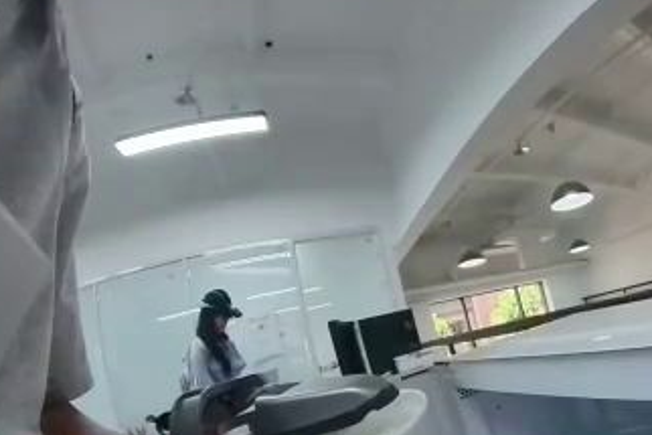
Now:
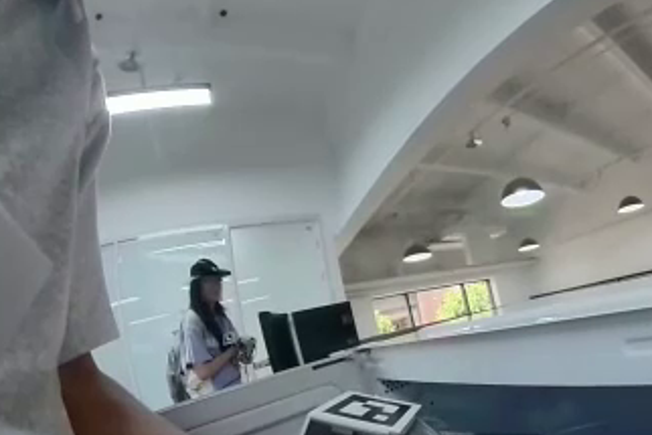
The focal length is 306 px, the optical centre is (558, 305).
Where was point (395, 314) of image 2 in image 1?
[452, 317]
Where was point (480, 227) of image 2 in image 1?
[532, 231]
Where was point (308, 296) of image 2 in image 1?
[371, 303]
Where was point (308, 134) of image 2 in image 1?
[363, 152]
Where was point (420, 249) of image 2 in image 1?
[474, 255]
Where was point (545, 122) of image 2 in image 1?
[590, 124]
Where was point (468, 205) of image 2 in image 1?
[519, 210]
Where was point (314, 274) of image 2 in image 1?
[376, 282]
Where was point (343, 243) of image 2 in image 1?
[401, 253]
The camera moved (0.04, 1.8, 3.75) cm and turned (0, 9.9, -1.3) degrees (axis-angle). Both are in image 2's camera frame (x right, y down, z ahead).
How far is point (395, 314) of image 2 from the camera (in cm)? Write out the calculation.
Same point in image 1: (452, 317)
Lens distortion: too large to triangulate
Depth ≈ 427.2 cm
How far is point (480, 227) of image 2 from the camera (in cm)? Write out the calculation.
Same point in image 1: (532, 231)
Lens distortion: small
Corrected for the turn = (532, 231) rotated by (0, -9.9, 1.3) degrees = (479, 228)
Parallax in x = 479 − 480 = -1 px, too small to triangulate
Depth ≈ 487.2 cm
